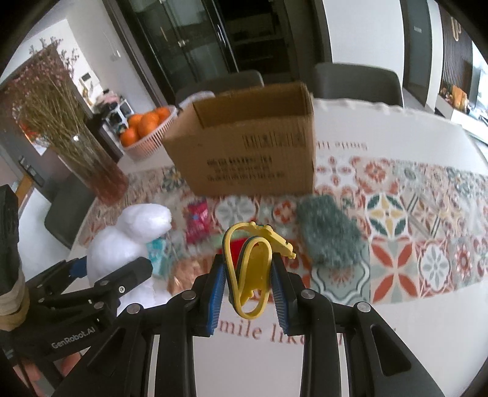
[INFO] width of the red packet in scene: 4 cm.
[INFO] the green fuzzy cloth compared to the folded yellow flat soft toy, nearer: The folded yellow flat soft toy.
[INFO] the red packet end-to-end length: 8 cm.
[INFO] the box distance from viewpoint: 26 cm.
